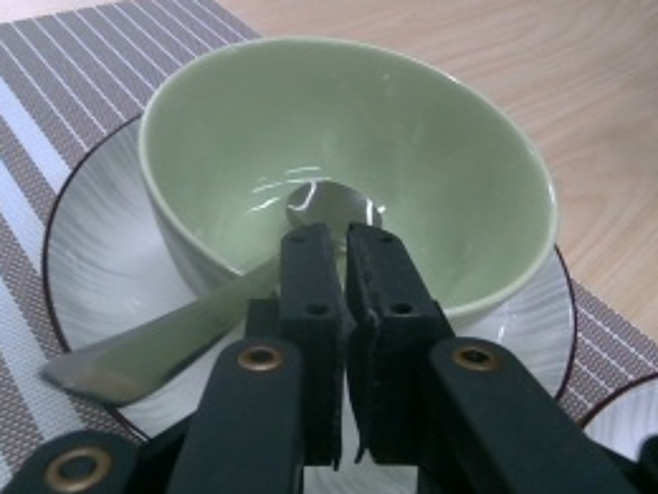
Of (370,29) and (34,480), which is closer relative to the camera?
(34,480)

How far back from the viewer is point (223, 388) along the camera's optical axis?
2.53 inches

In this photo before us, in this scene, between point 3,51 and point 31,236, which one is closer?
point 31,236

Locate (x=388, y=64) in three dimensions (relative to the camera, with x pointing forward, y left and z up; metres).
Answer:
(0.201, -0.021, 0.067)

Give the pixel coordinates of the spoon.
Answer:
(165,335)

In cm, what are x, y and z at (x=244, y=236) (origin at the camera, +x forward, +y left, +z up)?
(21.4, 3.4, 0.4)

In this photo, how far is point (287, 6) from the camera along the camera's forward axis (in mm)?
374

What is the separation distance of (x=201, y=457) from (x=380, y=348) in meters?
0.033

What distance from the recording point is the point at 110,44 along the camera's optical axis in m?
0.303

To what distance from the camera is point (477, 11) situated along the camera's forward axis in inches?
16.85

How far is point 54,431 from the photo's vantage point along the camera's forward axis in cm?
16.0

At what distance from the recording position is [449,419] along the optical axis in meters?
0.068

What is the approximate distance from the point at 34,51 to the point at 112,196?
145 millimetres

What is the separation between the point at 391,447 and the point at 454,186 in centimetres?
13.3

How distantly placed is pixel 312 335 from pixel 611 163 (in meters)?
0.297

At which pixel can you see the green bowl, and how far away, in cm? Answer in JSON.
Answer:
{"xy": [355, 148], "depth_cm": 21.7}

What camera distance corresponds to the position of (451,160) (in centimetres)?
20.1

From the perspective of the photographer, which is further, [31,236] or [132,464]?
[31,236]

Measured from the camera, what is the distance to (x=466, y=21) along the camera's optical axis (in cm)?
41.3
